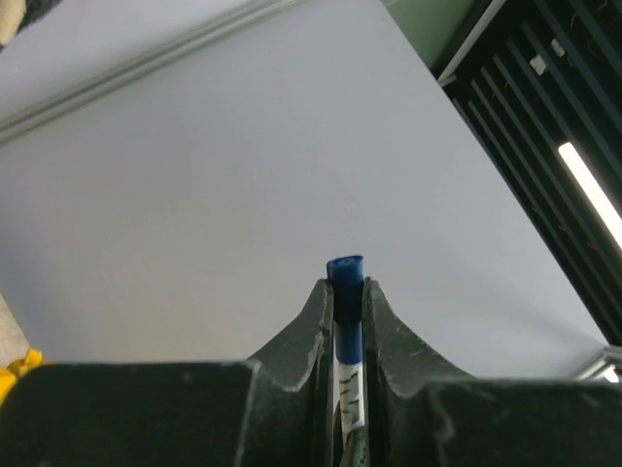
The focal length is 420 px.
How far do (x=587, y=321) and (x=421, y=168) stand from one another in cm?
48.7

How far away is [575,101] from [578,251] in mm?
1029

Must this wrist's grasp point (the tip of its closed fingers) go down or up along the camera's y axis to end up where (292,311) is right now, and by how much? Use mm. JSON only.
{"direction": "down", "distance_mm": 135}

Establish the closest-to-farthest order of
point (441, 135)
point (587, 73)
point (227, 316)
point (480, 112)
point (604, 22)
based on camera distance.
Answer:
1. point (227, 316)
2. point (441, 135)
3. point (604, 22)
4. point (587, 73)
5. point (480, 112)

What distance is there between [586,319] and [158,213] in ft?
3.016

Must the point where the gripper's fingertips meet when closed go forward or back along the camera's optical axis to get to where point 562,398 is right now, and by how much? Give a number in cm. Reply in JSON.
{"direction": "back", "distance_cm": 11.7}

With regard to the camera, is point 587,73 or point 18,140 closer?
point 18,140

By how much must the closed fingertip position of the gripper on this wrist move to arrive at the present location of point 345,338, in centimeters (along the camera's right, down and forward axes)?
(-0.1, 1.8, 0.0)

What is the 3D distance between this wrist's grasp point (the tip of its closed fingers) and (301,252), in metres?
0.706

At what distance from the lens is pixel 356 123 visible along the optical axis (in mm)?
896

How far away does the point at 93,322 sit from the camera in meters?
0.824

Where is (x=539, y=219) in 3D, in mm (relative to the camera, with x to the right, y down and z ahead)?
(1581, -98, 2762)

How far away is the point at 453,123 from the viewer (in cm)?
90.3

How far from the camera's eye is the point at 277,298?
84.0 centimetres

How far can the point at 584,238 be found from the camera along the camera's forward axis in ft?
8.168

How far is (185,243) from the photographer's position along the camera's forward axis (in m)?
0.851

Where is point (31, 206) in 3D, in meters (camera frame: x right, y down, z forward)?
(-0.536, -0.052, 0.853)

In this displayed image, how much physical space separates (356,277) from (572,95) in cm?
234.4

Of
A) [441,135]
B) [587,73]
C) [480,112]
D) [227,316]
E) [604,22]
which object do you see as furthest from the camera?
[480,112]

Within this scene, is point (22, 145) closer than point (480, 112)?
Yes

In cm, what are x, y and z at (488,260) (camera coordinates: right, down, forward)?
(37.7, 5.7, 86.1)

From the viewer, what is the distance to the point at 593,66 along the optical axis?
1.864 m

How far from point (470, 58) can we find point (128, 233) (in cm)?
243.1

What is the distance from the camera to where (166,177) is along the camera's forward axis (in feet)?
2.850

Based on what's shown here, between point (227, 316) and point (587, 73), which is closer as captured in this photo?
point (227, 316)

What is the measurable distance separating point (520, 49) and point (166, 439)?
8.651ft

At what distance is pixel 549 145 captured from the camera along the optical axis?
7.619 ft
